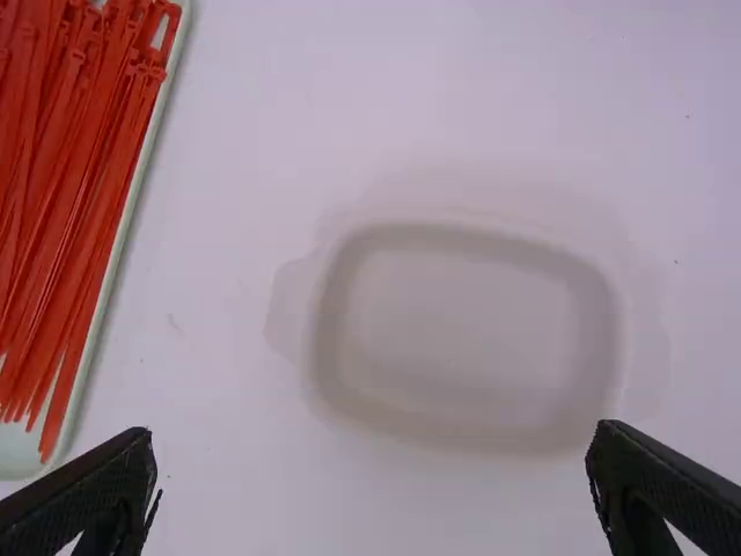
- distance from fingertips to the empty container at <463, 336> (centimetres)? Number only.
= 22.3
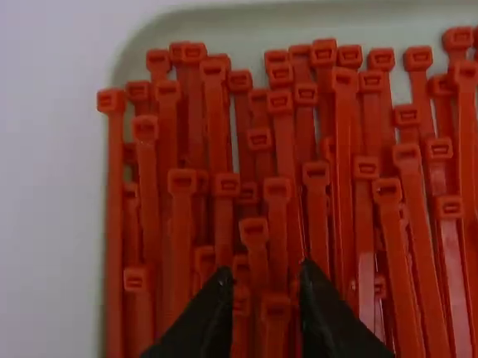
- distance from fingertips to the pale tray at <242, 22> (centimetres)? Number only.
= 9.7
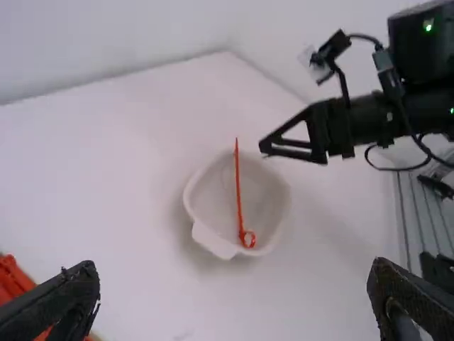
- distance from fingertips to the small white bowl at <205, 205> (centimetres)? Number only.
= 31.9
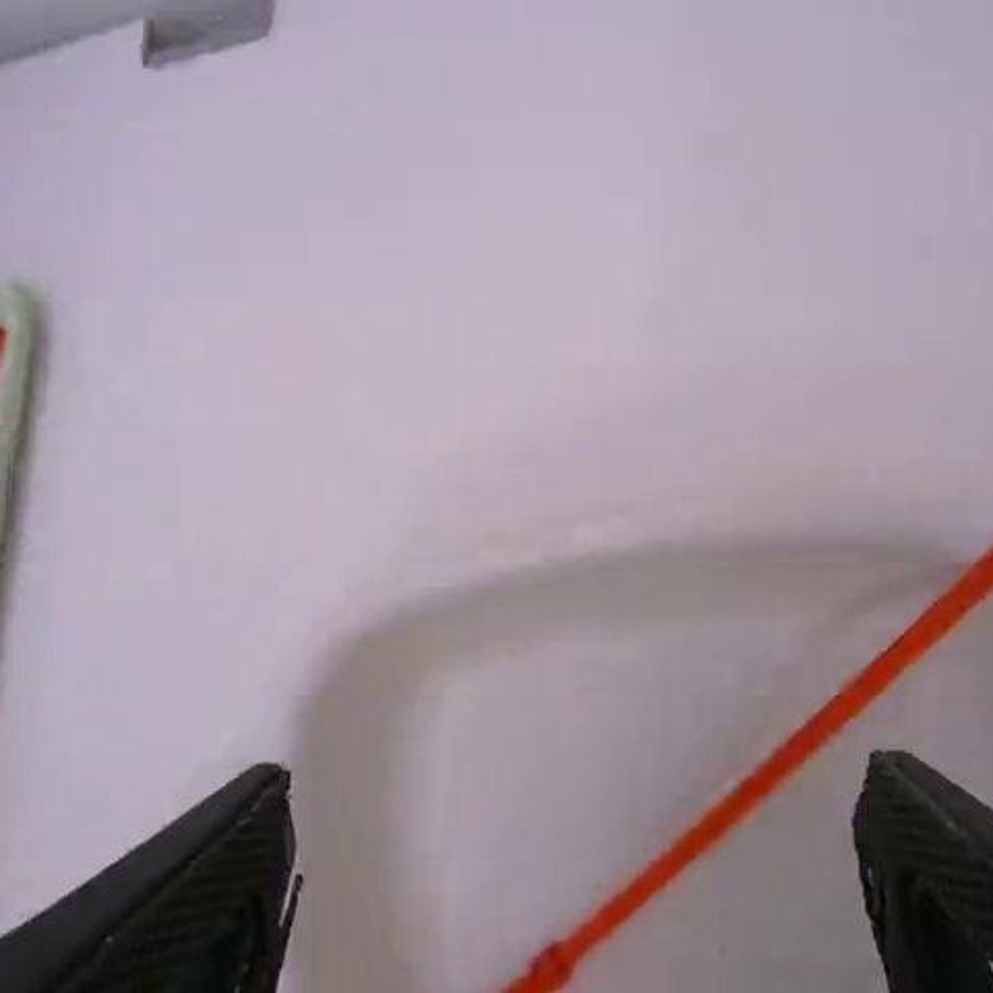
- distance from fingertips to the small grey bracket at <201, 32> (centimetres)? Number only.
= 38.9
